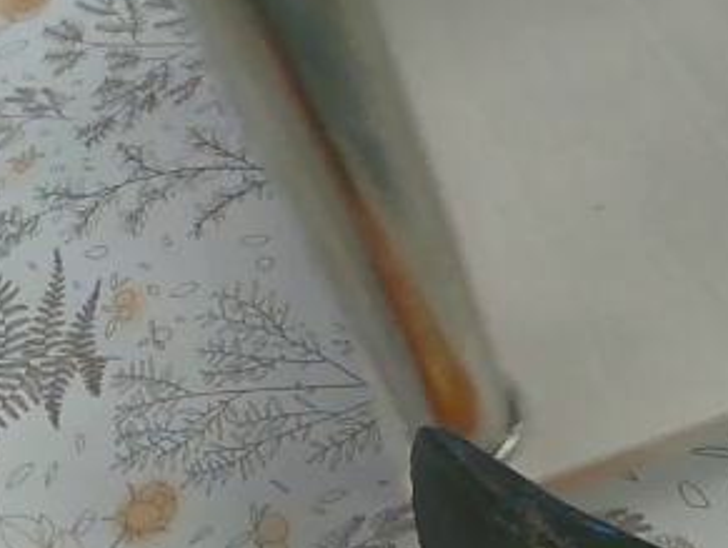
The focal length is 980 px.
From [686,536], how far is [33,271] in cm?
25.3

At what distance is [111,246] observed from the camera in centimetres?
37.7

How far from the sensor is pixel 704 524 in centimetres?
27.9

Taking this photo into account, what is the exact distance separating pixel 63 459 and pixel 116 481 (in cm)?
2.4

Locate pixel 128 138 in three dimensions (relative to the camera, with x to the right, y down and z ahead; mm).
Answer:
(-98, -56, 401)

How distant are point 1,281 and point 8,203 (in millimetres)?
38

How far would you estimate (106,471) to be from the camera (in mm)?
331

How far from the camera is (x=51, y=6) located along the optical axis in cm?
45.5

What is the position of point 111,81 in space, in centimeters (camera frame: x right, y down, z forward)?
(-11.0, -8.4, 42.0)

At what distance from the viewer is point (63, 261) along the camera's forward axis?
1.245ft

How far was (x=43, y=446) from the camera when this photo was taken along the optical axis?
1.120 feet

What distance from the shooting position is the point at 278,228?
361mm

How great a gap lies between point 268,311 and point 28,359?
0.10 meters

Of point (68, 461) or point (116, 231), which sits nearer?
point (68, 461)

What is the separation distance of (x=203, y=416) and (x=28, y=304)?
3.78 inches

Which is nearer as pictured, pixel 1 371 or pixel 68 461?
pixel 68 461

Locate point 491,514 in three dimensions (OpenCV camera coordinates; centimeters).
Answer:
(1.4, 2.7, 11.3)

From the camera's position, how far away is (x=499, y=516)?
110mm

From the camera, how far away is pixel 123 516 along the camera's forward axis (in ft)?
1.05
